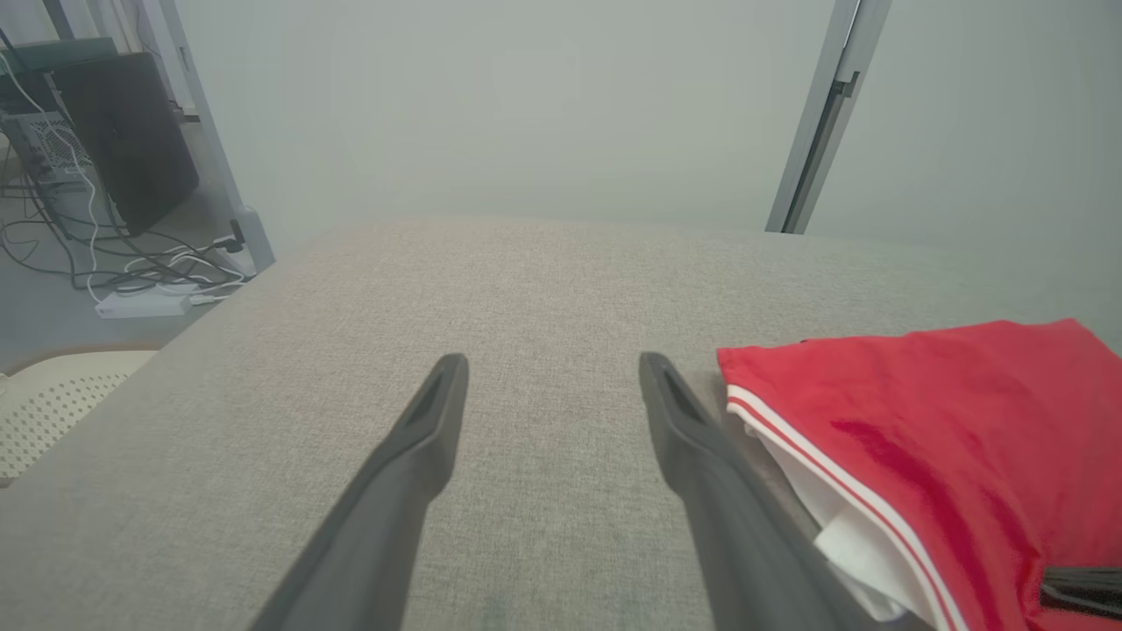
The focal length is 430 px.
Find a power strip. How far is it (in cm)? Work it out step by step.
Pixel: (150, 303)
Opposite edges: (96, 308), (191, 298)
Size in the image = √((191 − 96)² + (308 − 298)²) = 96 px
Physical size ≈ 22.2 cm
Depth = focal length × physical size / size in the image = 430 × 22.2 / 96 = 99.4 cm
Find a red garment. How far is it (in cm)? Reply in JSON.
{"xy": [964, 417], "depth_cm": 18.1}
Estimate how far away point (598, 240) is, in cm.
40.8
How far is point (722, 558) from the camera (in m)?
0.061
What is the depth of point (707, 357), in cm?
25.8
